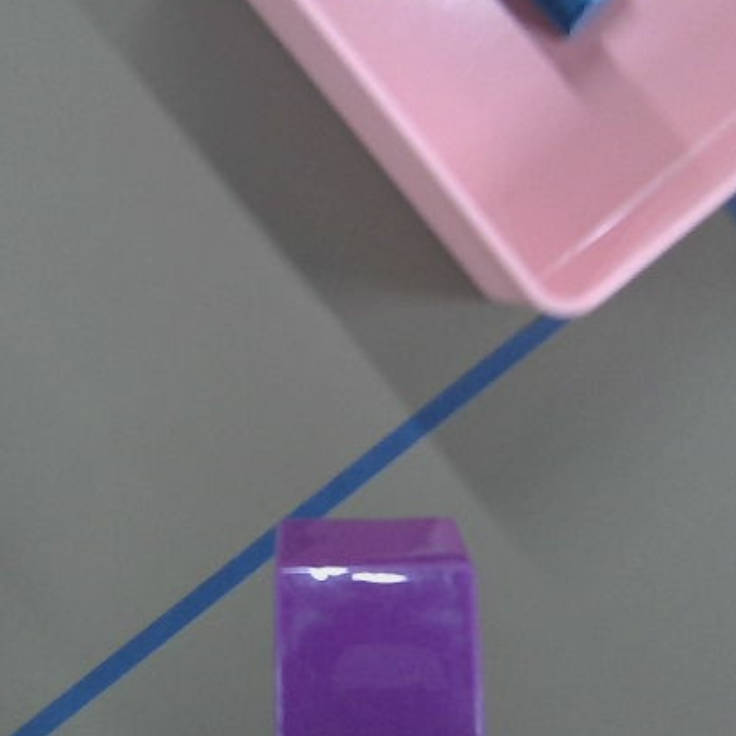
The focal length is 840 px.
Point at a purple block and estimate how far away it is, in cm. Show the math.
Location: (377, 628)
Endpoints: (277, 652), (478, 652)
Apparent span = 478 - 277 = 201 px
Actual span ≈ 2.9 cm
Depth = focal length · actual span / apparent span = 840 · 2.9 / 201 = 12.1 cm
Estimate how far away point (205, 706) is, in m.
0.364
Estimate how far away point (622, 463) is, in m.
0.357
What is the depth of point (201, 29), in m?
0.365
